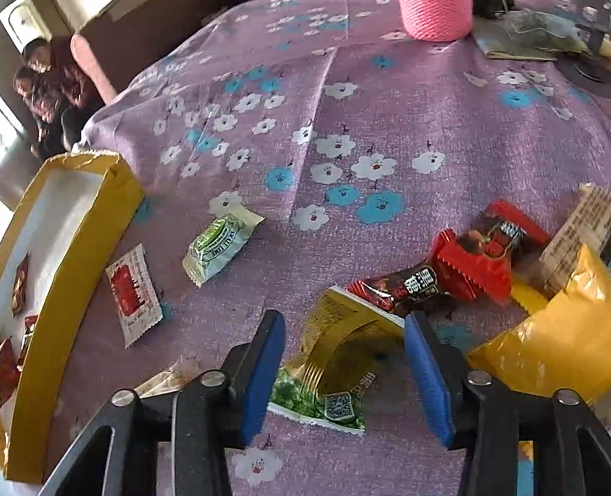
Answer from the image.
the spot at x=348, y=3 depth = 36.3 cm
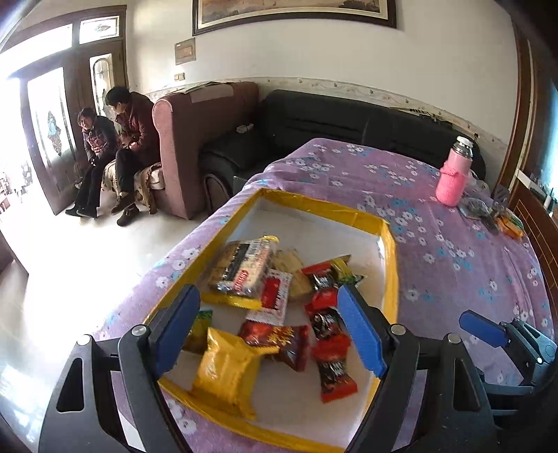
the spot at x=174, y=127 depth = 106.1 cm
